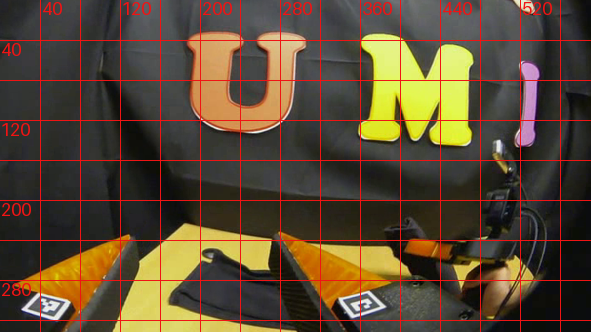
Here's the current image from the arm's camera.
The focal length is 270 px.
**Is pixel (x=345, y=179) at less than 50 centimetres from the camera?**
No

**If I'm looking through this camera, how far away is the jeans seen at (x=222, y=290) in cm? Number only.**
47.7

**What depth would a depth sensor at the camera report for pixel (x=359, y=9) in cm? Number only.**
60.8

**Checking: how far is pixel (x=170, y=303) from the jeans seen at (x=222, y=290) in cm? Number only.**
10.8

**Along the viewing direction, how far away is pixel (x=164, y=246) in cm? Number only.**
60.1

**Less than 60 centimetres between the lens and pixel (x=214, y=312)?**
Yes

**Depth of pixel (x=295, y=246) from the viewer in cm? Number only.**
13.8

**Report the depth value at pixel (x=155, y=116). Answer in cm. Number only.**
66.9

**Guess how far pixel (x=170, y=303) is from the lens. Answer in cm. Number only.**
40.1

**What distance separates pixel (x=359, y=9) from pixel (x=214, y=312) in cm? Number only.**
85.7

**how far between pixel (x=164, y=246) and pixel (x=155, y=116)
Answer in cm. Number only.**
41.8

